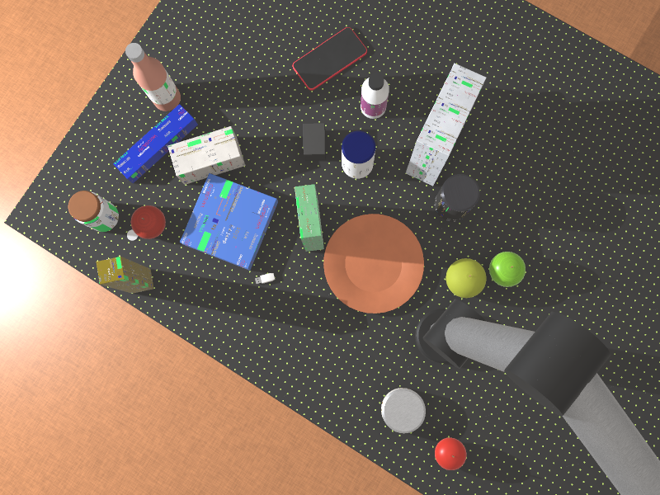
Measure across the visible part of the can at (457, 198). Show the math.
True size ≈ 7.1 cm
Edge pixels: (442, 185), (470, 210)
Apparent size = √((470 − 442)² + (210 − 185)²) = 38 px
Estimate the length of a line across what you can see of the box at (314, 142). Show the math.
True size ≈ 7.6 cm
Edge pixels: (314, 123), (315, 160)
Apparent size = √((315 − 314)² + (160 − 123)²) = 37 px
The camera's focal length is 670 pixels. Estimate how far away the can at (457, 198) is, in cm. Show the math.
Distance = focal length × true size / apparent size = 670 × 7.1 / 38 = 125.2 cm
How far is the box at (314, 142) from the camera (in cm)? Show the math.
Distance = focal length × true size / apparent size = 670 × 7.6 / 37 = 137.6 cm
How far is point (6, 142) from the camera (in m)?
2.28
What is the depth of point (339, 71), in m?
1.45
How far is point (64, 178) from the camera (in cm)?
142.9
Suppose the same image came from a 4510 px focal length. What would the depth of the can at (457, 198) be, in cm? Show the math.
Distance = focal length × true size / apparent size = 4510 × 7.1 / 38 = 842.7 cm
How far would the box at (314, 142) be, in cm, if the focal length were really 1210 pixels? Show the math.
Distance = focal length × true size / apparent size = 1210 × 7.6 / 37 = 248.5 cm
